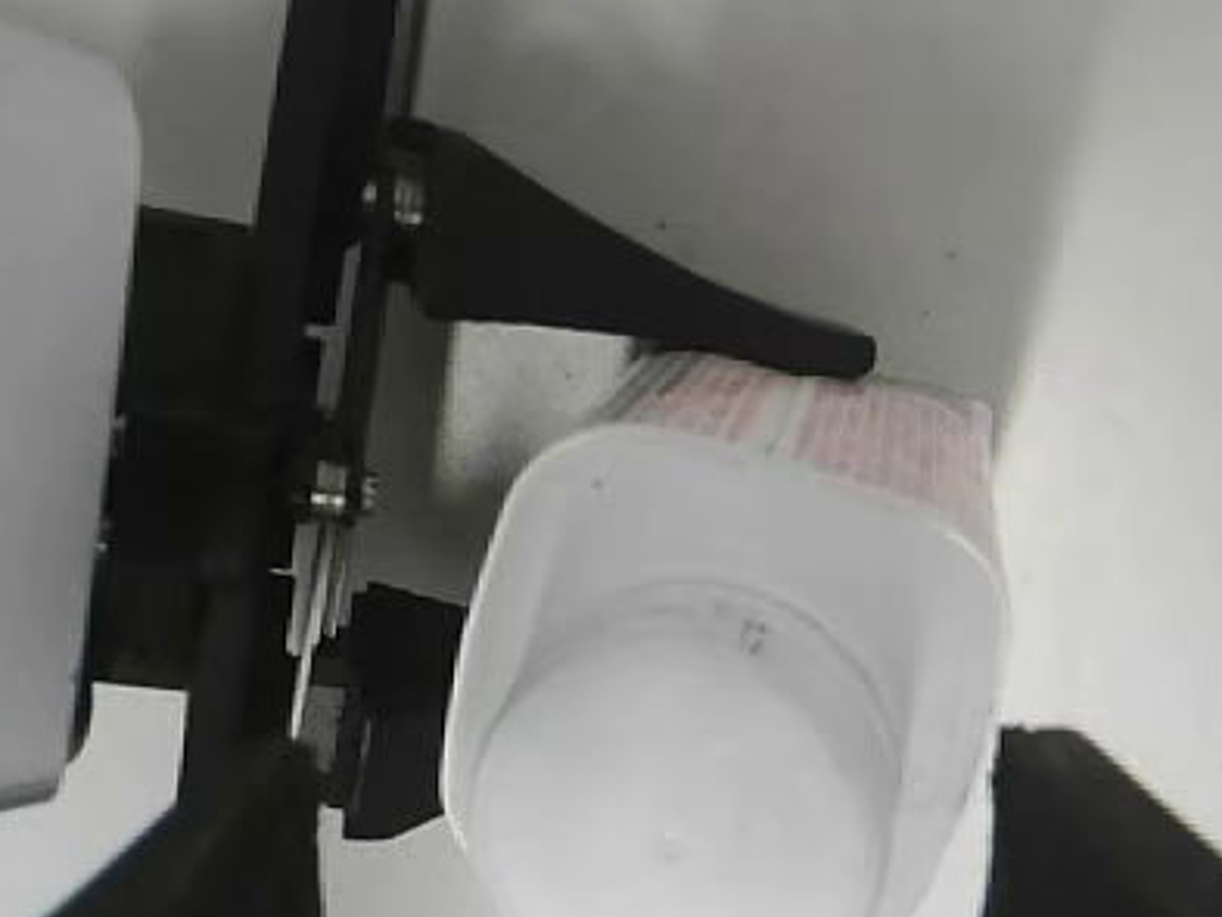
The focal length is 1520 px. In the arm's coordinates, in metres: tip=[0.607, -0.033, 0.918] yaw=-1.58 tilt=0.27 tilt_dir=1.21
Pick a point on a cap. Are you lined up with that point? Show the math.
Cap: at (673, 819)
Spot straight below the gripper: (694, 770)
Error right in the image ≈ -0.001 m
Error up in the image ≈ -0.004 m
Image right, in the arm's axes = (cos(yaw), sin(yaw)) = (cos(-1.58), sin(-1.58)) = (-0.009, -1.000)
Image up, in the arm's axes = (-sin(yaw), cos(yaw)) = (1.000, -0.009)
Move = error right × image right + error up × image up = -0.001 × (-0.009, -1.000) + (-0.004) × (1.000, -0.009) = (-0.004, 0.001) m
Target = tip + move = (0.607, -0.033) + (-0.004, 0.001) = (0.603, -0.032) m
Distance to move = √((-0.004)² + 0.001²) = 0.004 m
Lined up (within 0.02 m)? 0.004 < 0.02, so yes
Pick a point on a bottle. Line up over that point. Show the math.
Bottle: at (915, 505)
Spot straight below the gripper: (694, 770)
Error right in the image ≈ 0.016 m
Error up in the image ≈ 0.015 m
Image right, in the arm's axes = (cos(yaw), sin(yaw)) = (cos(-1.58), sin(-1.58)) = (-0.009, -1.000)
Image up, in the arm's axes = (-sin(yaw), cos(yaw)) = (1.000, -0.009)
Move = error right × image right + error up × image up = 0.016 × (-0.009, -1.000) + 0.015 × (1.000, -0.009) = (0.015, -0.016) m
Target = tip + move = (0.607, -0.033) + (0.015, -0.016) = (0.622, -0.049) m
Distance to move = √(0.015² + (-0.016)²) = 0.022 m
Lined up already (within 0.02 m)? 0.022 ≥ 0.02, so no
